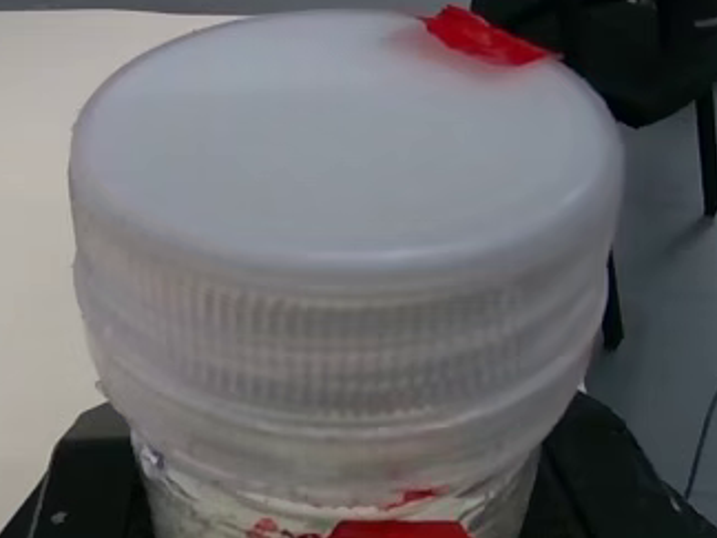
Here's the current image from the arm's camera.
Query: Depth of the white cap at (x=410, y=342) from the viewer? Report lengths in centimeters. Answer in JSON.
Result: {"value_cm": 5.2}
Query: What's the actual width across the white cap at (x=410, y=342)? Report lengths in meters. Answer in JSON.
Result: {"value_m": 0.034}
